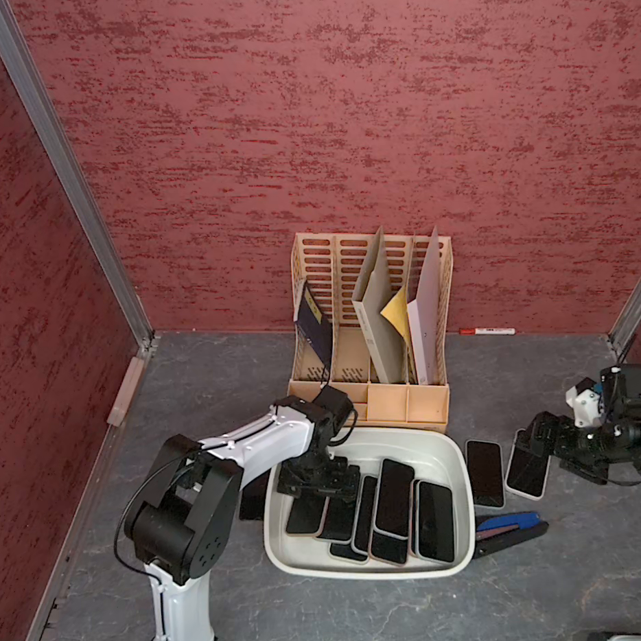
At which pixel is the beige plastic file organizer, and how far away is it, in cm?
(373, 400), 104.3 cm
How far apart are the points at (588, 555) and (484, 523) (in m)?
0.20
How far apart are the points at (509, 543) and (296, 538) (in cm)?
38.4
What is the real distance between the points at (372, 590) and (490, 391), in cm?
51.9
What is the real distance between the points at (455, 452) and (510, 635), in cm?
31.5
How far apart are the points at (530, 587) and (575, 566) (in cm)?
9.5
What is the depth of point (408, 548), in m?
0.87
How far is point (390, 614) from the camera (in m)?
0.83
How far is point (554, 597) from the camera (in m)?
0.85
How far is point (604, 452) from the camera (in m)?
0.68
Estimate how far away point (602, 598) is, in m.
0.85
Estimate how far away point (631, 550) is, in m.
0.90
